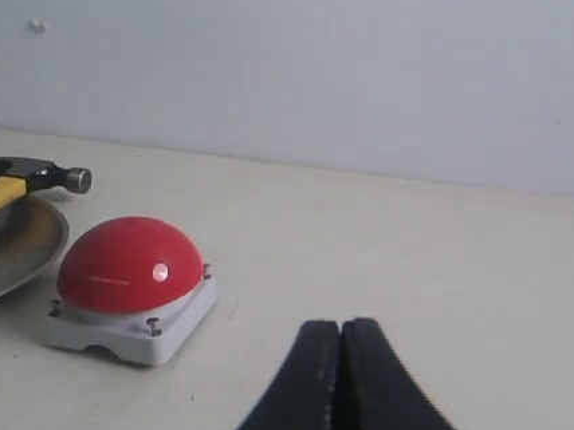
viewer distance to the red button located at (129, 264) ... 0.432 metres
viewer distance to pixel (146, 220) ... 0.468 metres
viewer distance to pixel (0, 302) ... 0.500 metres
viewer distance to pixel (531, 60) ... 0.619 metres
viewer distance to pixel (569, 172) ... 0.661 metres
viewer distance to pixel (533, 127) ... 0.649 metres
